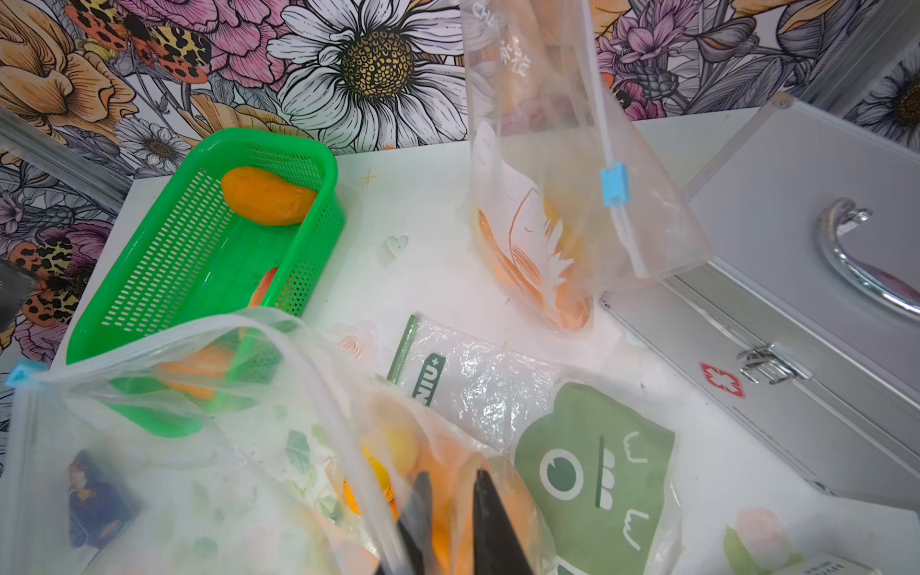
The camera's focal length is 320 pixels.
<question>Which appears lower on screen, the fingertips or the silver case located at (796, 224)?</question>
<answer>The fingertips are lower in the photo.</answer>
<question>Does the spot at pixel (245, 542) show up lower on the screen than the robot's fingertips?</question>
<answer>Yes.</answer>
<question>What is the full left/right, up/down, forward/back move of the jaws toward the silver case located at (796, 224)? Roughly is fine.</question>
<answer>Shift 233 mm to the right, 34 mm up and 157 mm forward.</answer>
